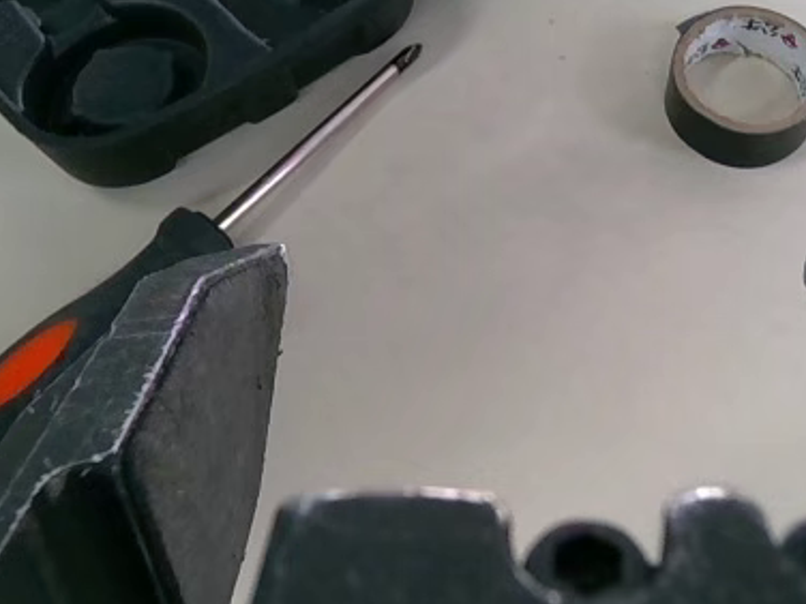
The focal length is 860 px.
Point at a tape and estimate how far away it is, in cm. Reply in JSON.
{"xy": [759, 33], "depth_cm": 26.3}
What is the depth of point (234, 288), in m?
0.084
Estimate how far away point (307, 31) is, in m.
0.263
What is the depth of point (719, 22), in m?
0.261
